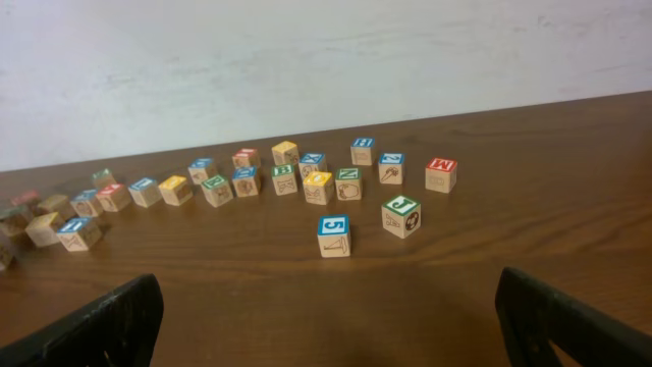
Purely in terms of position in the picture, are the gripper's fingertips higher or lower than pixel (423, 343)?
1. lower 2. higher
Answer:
2. higher
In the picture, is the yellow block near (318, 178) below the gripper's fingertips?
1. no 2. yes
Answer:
1. no
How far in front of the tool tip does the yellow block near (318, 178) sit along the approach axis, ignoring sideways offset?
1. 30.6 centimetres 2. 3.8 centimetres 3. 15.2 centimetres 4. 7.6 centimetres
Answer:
1. 30.6 centimetres
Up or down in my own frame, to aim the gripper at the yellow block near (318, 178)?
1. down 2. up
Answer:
1. down
